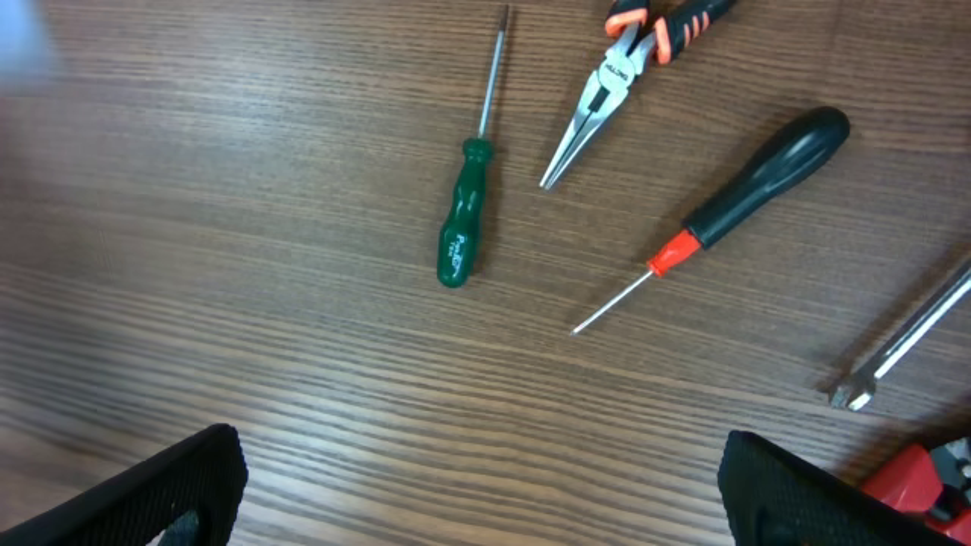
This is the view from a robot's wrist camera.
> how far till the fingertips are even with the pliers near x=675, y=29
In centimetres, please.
16.5 cm
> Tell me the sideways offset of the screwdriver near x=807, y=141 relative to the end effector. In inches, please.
Right 5.3 in
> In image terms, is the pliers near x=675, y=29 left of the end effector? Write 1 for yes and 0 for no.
0
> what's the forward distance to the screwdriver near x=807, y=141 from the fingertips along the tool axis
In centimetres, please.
13.5 cm
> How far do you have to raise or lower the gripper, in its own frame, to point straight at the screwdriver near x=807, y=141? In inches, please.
Up 1.4 in
